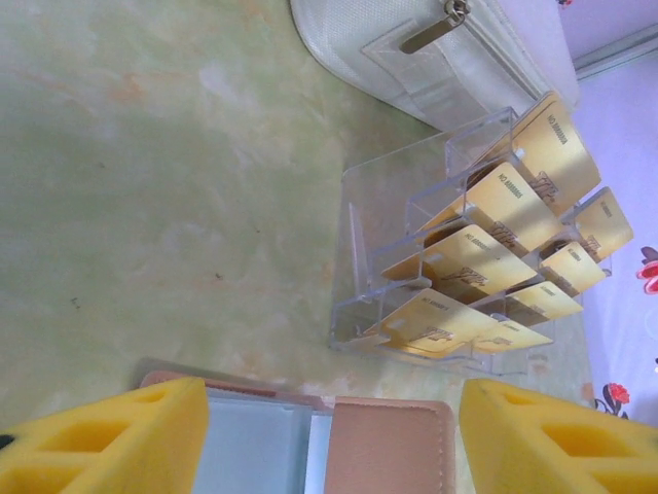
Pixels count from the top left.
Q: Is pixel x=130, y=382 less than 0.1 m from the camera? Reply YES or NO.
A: NO
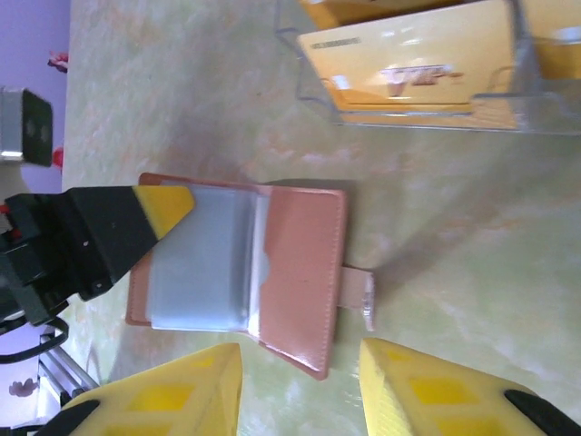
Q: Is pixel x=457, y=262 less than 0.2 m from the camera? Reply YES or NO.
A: YES
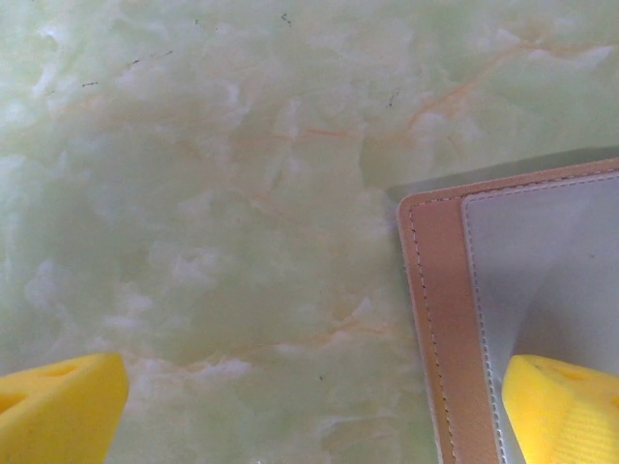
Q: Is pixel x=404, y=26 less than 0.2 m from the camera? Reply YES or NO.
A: YES
